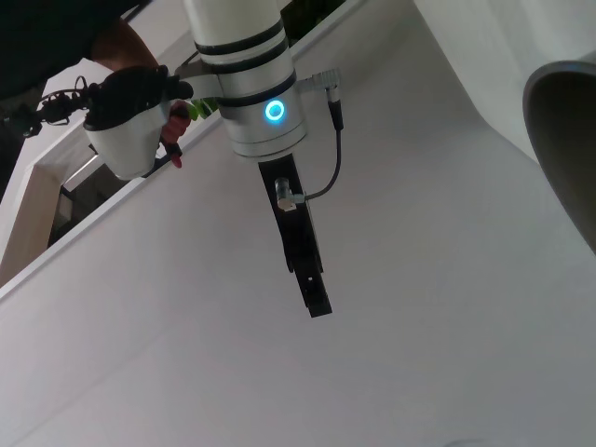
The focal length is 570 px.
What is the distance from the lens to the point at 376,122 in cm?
87.5

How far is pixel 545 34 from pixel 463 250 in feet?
0.868

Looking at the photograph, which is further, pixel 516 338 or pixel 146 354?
pixel 146 354

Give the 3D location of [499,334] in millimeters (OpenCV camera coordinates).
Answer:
(205, 108, 564)

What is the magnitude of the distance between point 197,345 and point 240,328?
77mm

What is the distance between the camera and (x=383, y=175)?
79.6 cm

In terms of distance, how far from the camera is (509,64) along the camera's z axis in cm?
55.7

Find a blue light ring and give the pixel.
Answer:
(272, 112)

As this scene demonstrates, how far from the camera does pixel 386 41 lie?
0.988 m

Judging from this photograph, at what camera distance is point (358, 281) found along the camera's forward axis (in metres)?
0.708

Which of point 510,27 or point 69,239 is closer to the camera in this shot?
point 510,27

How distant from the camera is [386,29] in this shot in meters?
1.012

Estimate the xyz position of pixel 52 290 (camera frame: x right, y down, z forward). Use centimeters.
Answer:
(-48.2, 13.0, 115.4)

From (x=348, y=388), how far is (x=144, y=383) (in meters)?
0.347

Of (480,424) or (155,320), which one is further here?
(155,320)

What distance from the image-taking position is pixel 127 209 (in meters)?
1.177

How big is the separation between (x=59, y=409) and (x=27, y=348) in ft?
0.716

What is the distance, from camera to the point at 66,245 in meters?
1.236
